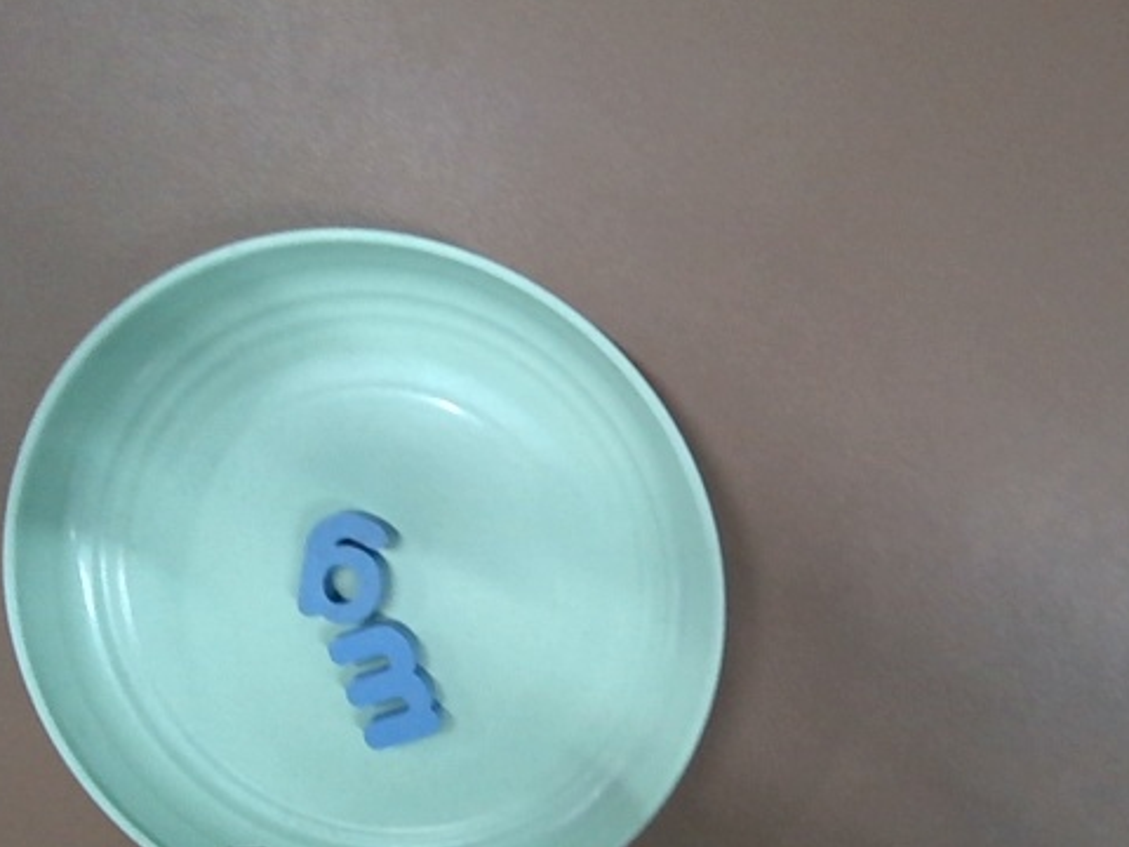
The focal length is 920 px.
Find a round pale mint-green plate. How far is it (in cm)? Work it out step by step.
Position in the image: (299, 377)
Edges: (5, 583), (720, 583)
Size in the image = 720 - 5 = 715 px
Physical size ≈ 19.8 cm
Depth = focal length × physical size / size in the image = 920 × 19.8 / 715 = 25.5 cm
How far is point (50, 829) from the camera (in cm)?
29.7
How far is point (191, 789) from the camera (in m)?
0.28
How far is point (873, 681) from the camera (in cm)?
27.4
